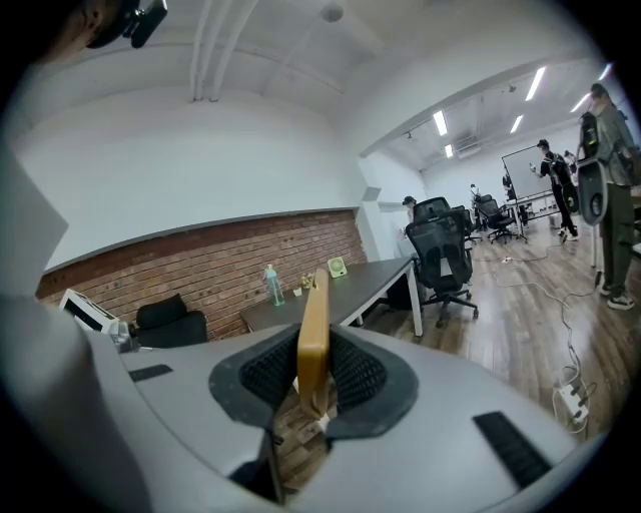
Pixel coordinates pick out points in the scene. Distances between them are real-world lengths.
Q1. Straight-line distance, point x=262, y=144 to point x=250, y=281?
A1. 1.27 meters

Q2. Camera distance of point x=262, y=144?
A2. 1.24 meters

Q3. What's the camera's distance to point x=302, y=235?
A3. 1.51 meters

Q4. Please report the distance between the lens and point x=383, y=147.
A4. 3.15 meters

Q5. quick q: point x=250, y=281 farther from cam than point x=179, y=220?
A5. Yep

